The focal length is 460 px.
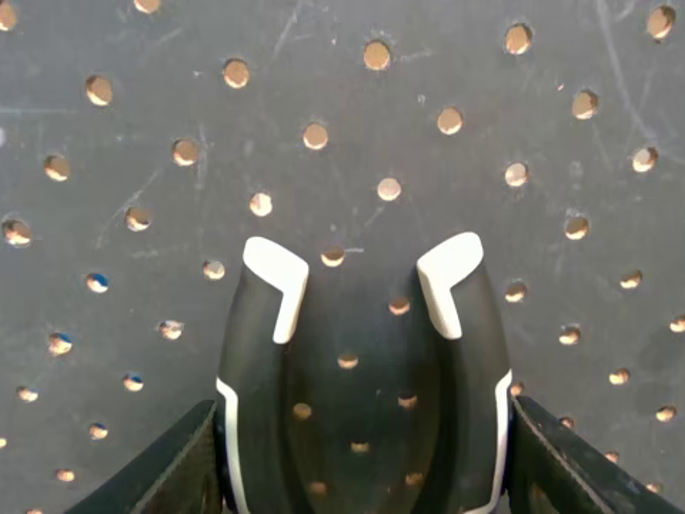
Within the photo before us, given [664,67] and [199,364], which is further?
[199,364]

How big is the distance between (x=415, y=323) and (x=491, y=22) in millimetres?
60

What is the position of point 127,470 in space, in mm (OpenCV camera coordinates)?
(-33, 33, 71)

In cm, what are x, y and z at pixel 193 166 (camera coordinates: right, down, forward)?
(-2.9, -1.7, 9.0)

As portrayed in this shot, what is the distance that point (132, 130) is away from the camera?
0.291 ft

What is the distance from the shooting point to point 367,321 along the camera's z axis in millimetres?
101

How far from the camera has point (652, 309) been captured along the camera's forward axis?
99 mm

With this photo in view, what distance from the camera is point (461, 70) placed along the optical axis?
0.271 feet

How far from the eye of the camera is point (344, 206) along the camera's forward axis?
0.301ft

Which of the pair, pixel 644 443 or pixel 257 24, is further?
pixel 644 443

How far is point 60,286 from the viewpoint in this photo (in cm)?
10.2

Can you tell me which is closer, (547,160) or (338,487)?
(547,160)

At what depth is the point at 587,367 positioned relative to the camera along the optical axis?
0.10 metres

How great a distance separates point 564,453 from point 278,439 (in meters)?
0.05

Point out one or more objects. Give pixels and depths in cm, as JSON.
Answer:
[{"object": "pegboard", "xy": [592, 143], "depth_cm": 8.6}]

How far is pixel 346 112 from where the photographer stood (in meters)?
0.09
